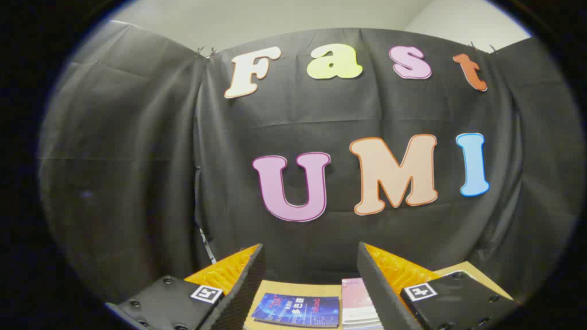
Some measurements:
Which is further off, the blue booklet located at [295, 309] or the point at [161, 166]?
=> point at [161, 166]
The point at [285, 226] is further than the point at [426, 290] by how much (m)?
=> 0.698
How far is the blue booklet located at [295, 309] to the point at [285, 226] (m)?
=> 0.400
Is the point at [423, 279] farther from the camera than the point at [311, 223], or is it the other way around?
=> point at [311, 223]
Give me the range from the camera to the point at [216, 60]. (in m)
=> 0.884
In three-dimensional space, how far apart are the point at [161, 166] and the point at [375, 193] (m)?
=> 0.906
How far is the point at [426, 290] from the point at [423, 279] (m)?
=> 0.020
